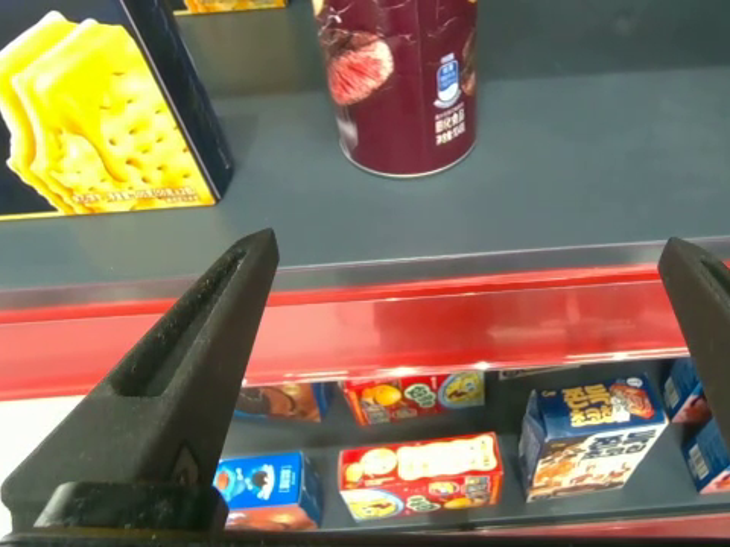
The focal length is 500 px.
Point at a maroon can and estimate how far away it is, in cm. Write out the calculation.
Position in the image: (397, 84)
Edges: (329, 88), (476, 88)
Size in the image = 476 − 329 = 147 px
Physical size ≈ 6.4 cm
Distance = focal length × physical size ÷ size in the image = 500 × 6.4 ÷ 147 = 21.8 cm
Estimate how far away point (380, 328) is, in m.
0.21
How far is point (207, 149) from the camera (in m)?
0.22
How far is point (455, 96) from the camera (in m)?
0.21
